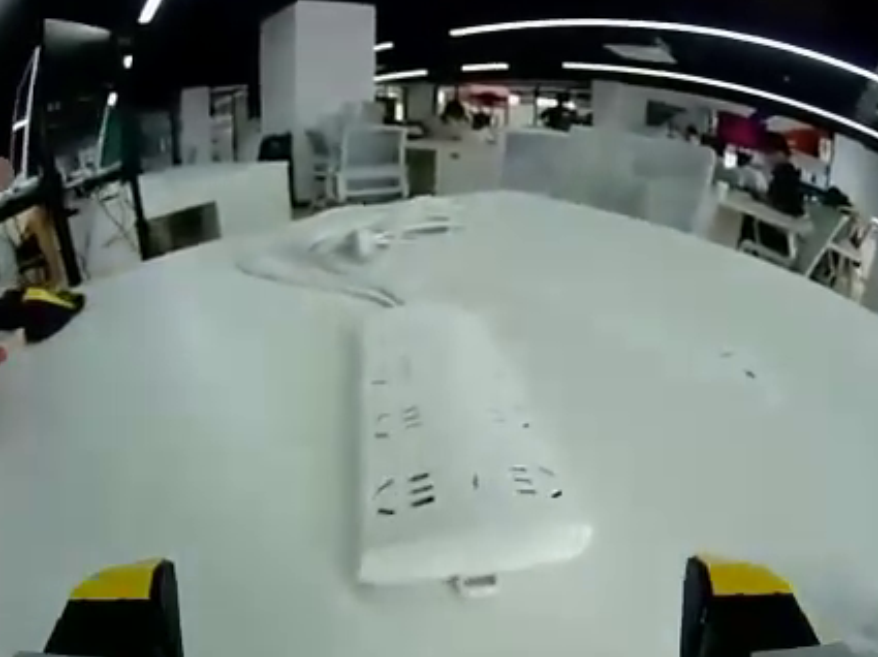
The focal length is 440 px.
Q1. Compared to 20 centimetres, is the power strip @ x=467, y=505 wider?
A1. no

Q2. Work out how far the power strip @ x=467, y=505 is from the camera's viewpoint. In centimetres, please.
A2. Depth: 15.8 centimetres.

